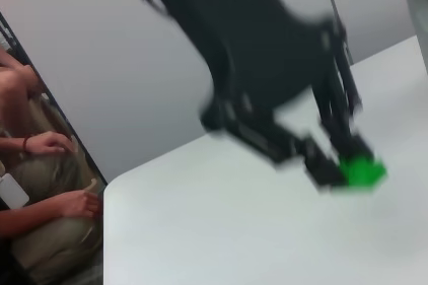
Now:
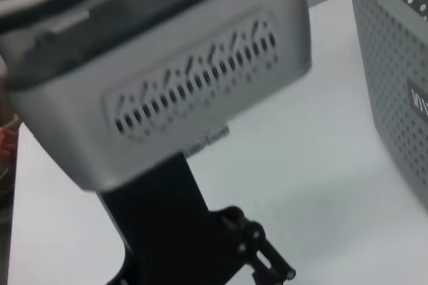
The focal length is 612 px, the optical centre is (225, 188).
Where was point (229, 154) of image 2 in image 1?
[307, 203]
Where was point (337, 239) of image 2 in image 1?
[425, 282]
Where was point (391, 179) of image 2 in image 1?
out of view
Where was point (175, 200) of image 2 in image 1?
moved
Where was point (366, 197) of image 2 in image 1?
out of view
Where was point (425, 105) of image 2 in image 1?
out of view
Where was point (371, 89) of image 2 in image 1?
out of view
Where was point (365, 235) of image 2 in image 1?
out of view
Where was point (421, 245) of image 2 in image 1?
out of view
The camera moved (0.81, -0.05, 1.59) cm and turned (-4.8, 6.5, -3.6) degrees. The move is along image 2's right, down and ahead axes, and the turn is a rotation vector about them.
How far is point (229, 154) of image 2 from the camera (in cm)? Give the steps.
Match in image 1: (307, 203)
Lens distortion: small
With the camera's turn undone = (307, 203) rotated by (4.8, -6.5, 3.6) degrees = (238, 155)
Disparity in x = 238 - 229 = 9 px, too small to triangulate
Depth ≈ 55.0 cm
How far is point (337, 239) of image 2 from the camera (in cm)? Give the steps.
Match in image 1: (425, 282)
Lens distortion: small
With the camera's turn undone = (425, 282) rotated by (4.8, -6.5, 3.6) degrees = (345, 238)
Disparity in x = 345 - 337 = 8 px, too small to triangulate
Depth ≈ 43.6 cm
